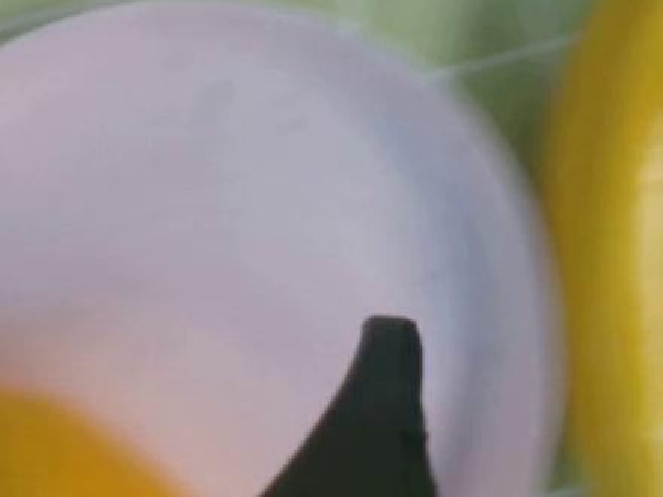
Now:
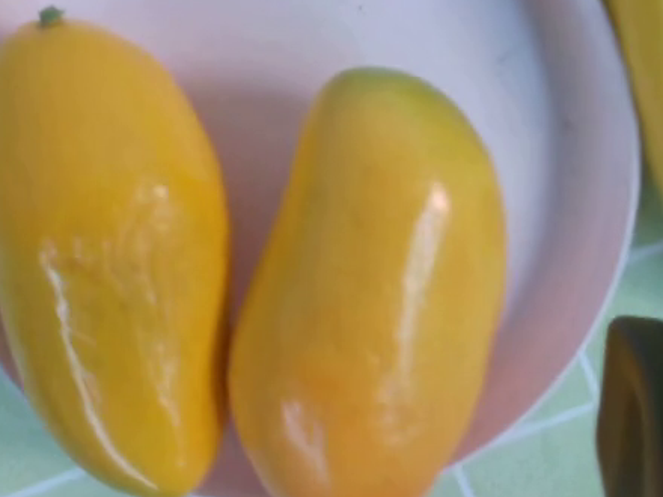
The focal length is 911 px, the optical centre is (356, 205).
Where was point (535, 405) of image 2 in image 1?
out of view
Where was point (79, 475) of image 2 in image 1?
out of view
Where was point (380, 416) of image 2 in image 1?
out of view
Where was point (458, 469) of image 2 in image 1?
out of view
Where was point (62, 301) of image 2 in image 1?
out of view
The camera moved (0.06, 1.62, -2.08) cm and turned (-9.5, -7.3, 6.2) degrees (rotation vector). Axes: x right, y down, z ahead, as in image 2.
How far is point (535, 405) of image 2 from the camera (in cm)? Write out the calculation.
Match in image 1: out of view, so can't triangulate
Estimated depth ≈ 28.1 cm
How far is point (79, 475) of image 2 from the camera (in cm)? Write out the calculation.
Match in image 1: out of view, so can't triangulate
Estimated depth ≈ 29.1 cm
